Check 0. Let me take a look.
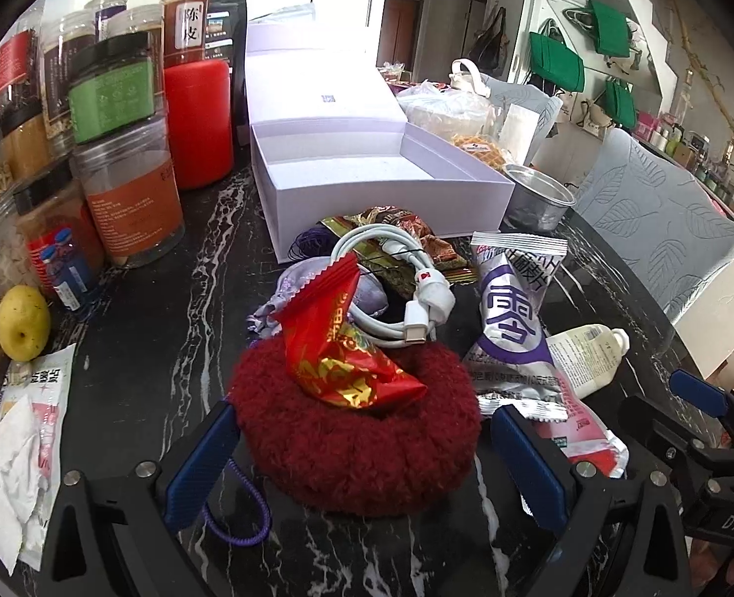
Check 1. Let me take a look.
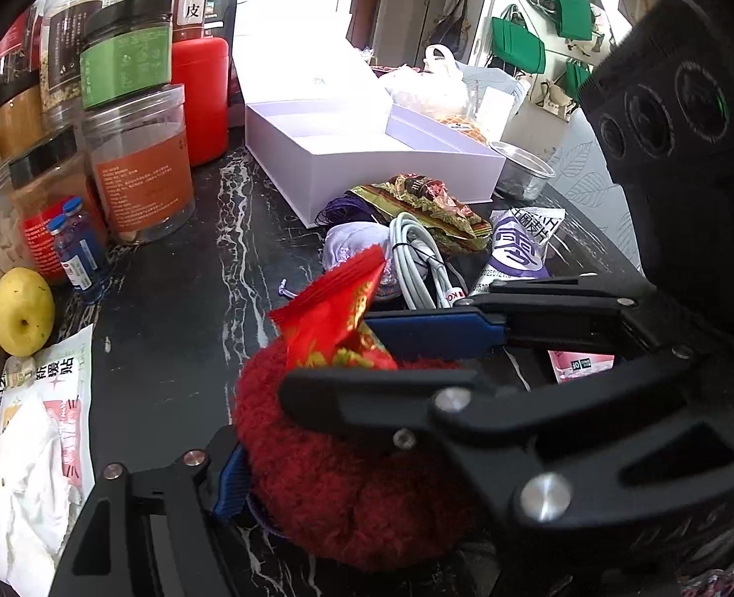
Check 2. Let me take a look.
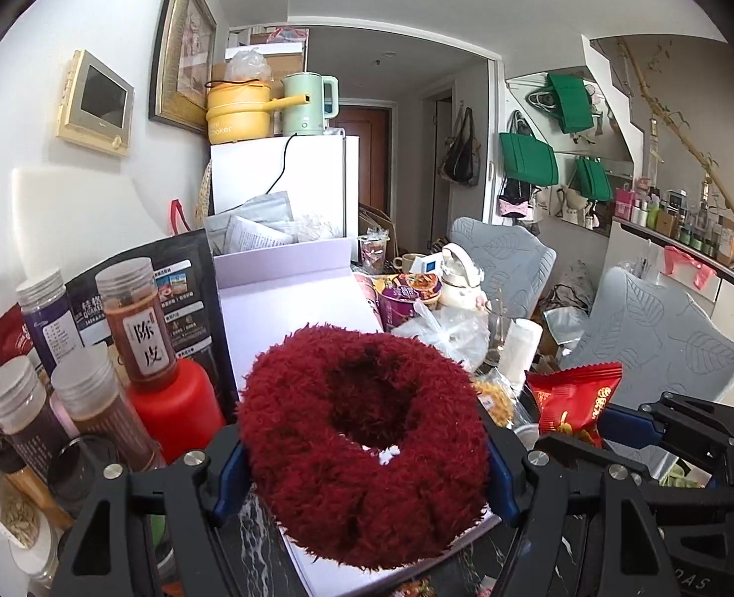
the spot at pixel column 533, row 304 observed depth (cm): 68.3
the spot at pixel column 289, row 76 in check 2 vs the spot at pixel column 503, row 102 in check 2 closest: spot at pixel column 289, row 76 in check 2
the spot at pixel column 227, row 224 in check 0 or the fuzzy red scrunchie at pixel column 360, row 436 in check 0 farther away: spot at pixel column 227, row 224 in check 0
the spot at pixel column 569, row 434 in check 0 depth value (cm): 12.5
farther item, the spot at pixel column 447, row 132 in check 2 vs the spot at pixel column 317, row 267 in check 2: spot at pixel column 447, row 132 in check 2
